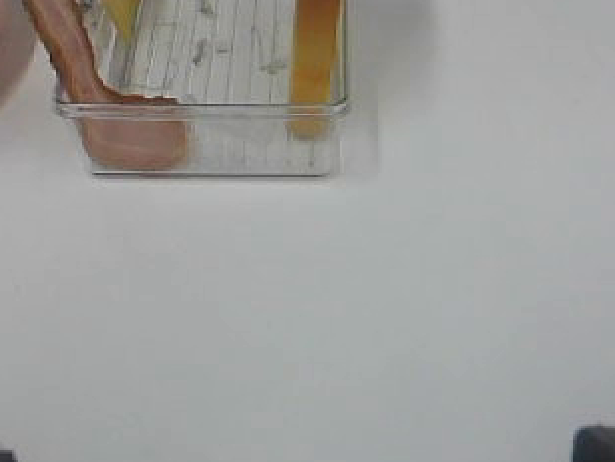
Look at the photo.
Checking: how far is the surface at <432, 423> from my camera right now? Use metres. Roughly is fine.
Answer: about 0.39 metres
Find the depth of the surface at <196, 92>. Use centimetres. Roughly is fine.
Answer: about 51 centimetres
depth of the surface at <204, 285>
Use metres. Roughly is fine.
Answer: about 0.43 metres
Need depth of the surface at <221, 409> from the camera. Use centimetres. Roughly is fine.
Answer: about 39 centimetres
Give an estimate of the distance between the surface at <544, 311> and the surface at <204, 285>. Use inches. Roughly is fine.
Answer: about 6 inches
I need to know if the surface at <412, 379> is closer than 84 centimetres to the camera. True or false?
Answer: true
